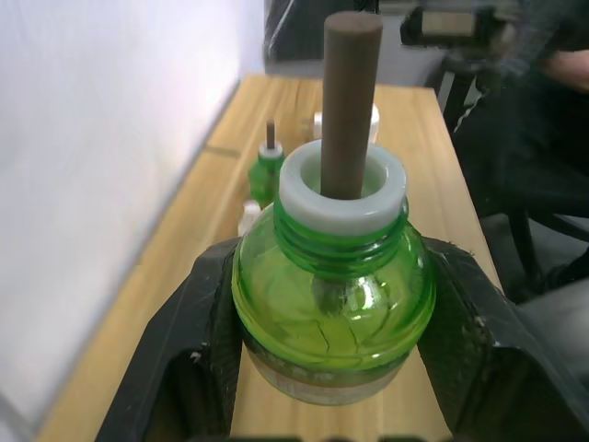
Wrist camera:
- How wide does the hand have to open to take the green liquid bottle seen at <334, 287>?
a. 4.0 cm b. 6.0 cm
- a
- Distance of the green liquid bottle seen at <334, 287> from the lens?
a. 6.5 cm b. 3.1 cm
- a
